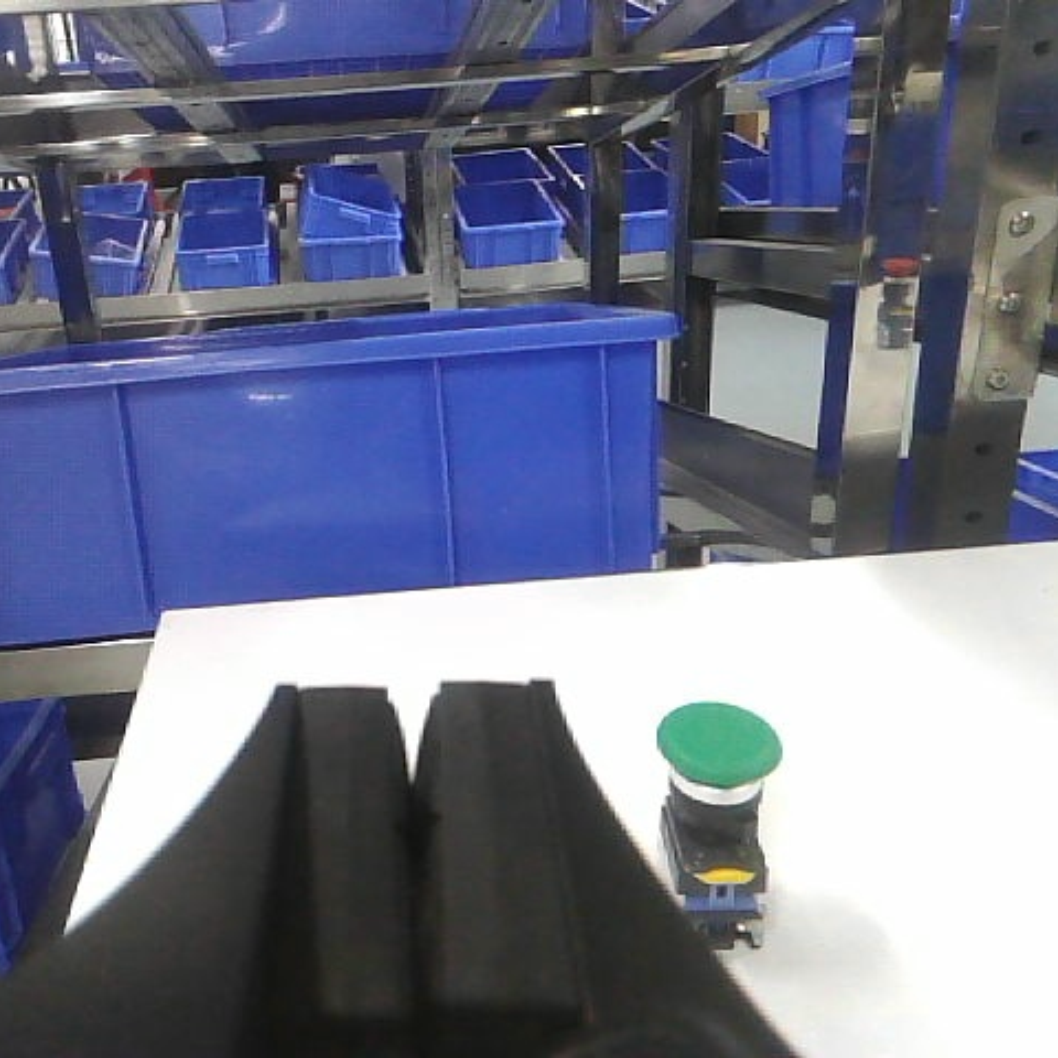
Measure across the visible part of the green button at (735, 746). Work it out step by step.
Real span: about 3.7 cm
Edges: (657, 738), (781, 752)
Apparent span = sqrt((781 - 657)^2 + (752 - 738)^2) = 125 px
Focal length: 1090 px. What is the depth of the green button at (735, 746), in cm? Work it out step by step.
Distance from the camera = focal length * real span / apparent span = 1090 * 3.7 / 125 = 32.3 cm
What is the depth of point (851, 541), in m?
0.697
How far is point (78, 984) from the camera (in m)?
0.067
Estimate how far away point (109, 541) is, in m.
0.662
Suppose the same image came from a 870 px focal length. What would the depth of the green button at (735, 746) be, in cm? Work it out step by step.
Distance from the camera = focal length * real span / apparent span = 870 * 3.7 / 125 = 25.8 cm
